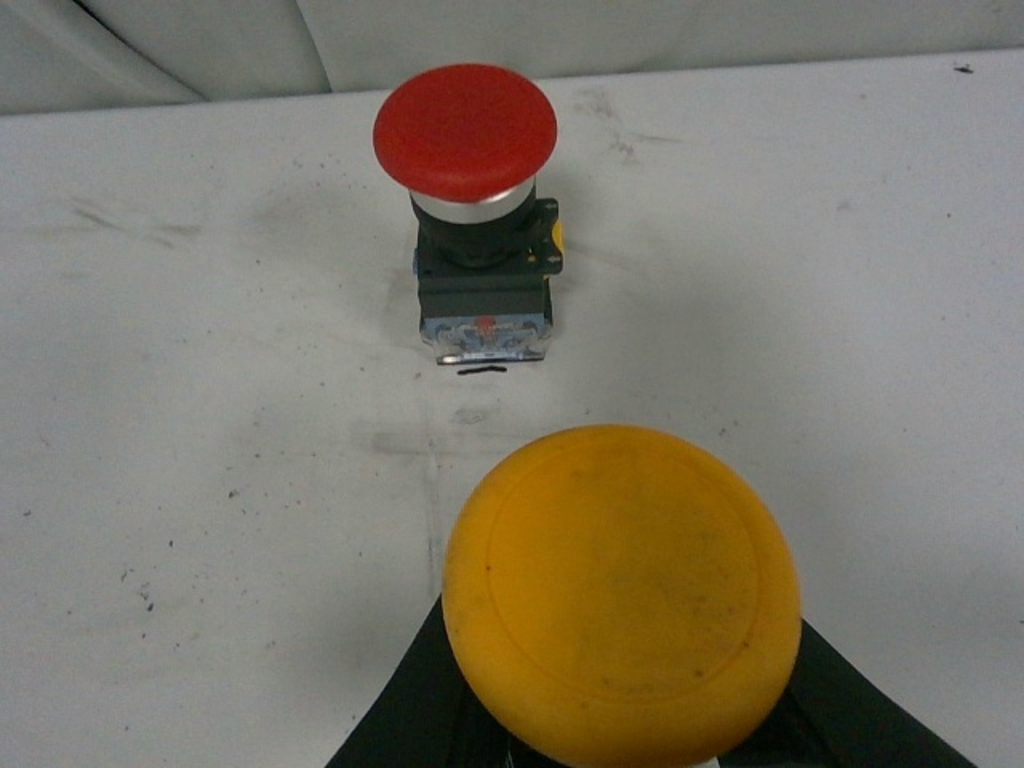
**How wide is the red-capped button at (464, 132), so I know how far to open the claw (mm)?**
37 millimetres

